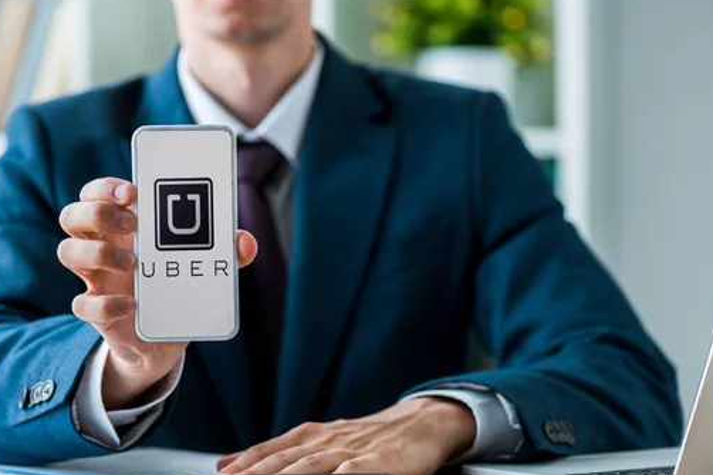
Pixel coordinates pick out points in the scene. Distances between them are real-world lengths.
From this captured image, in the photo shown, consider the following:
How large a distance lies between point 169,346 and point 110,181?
192 mm

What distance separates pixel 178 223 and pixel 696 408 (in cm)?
43

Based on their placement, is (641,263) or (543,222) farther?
(641,263)

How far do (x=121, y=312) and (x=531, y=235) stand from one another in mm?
801

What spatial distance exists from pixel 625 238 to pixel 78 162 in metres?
1.67

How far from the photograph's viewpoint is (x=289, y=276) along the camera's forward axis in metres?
1.75

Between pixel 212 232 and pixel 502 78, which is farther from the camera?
pixel 502 78

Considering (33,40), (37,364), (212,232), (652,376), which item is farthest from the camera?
(33,40)

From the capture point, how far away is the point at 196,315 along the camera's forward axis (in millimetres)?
1106

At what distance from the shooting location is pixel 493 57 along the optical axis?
2960 mm

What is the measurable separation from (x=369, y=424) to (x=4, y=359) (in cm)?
40

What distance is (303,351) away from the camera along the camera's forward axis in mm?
1724

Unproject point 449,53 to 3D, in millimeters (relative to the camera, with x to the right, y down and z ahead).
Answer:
(206, -407, 2941)

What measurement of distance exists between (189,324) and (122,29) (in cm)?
180

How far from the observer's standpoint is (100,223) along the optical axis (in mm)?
1109

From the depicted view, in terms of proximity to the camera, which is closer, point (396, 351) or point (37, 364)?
point (37, 364)

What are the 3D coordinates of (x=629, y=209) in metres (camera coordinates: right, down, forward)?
(0.64, -0.06, 3.09)

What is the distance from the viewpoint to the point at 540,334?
5.51 feet

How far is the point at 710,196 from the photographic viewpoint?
315 cm

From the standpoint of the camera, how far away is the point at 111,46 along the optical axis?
2.78m

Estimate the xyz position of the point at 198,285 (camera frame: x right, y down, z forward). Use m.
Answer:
(-0.13, 0.04, 1.09)

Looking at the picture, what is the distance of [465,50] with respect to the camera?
296 cm

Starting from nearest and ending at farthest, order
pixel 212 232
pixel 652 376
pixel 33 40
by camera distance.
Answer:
pixel 212 232 < pixel 652 376 < pixel 33 40
